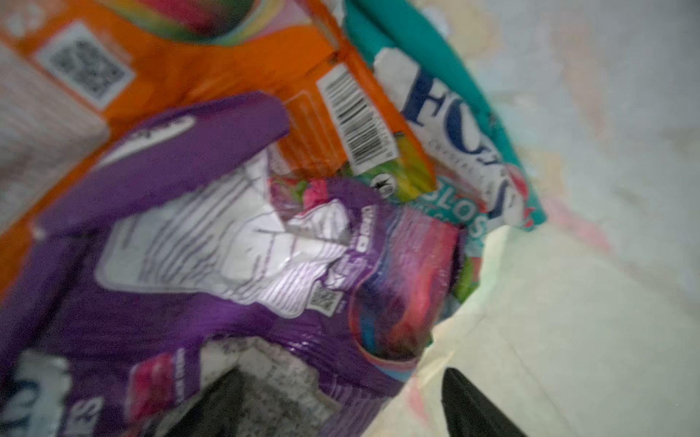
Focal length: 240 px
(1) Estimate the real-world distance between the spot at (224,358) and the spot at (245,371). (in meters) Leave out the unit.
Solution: 0.008
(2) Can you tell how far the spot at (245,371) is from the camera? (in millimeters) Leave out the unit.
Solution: 85
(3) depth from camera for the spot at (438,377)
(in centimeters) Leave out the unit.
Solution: 17.5
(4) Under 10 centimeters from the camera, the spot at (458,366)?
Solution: No
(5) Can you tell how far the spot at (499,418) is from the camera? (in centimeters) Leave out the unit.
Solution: 6.6
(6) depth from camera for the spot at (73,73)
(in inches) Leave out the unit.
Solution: 2.4
